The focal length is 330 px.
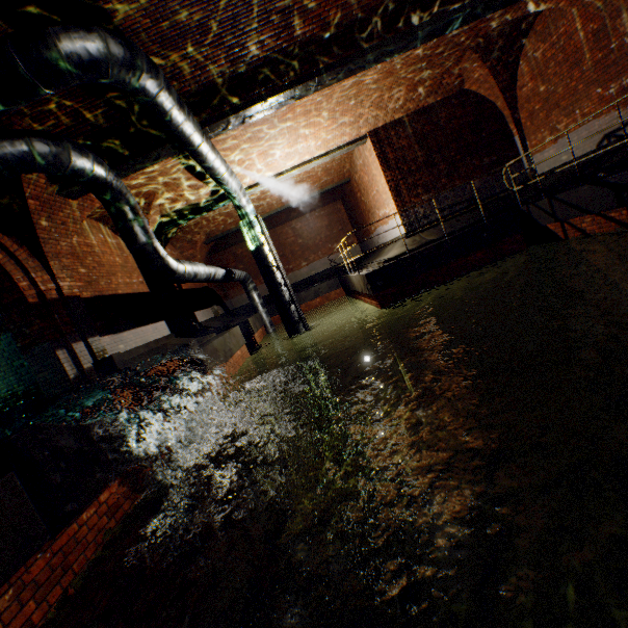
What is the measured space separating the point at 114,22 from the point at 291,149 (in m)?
6.85

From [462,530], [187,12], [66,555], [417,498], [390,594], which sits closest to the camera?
[66,555]

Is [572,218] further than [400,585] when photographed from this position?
Yes

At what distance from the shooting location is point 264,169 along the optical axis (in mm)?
11555

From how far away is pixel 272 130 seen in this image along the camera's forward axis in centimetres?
954

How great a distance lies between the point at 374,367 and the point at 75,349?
39.3 feet

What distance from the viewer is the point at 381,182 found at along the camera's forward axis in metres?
12.6

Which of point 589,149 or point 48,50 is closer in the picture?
point 48,50

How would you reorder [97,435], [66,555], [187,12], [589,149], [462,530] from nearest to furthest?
[66,555] < [97,435] < [187,12] < [462,530] < [589,149]

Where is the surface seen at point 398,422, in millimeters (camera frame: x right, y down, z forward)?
(2698, 3466, 10495)

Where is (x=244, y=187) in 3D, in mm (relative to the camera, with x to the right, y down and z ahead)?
(-2482, -4530, 12071)

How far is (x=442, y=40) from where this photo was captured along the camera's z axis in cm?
834

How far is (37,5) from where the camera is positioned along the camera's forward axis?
158 inches

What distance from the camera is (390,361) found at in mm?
13027

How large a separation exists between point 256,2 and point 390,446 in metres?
10.4

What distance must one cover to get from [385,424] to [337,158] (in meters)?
11.0

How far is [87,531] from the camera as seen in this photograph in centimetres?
339

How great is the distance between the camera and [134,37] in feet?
16.4

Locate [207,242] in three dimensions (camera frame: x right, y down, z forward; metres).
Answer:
(-5.47, -3.64, 17.23)

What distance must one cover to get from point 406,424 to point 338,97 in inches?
378

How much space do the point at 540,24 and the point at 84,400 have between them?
15.3m

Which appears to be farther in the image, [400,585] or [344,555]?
[344,555]

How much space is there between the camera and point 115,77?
4.58m
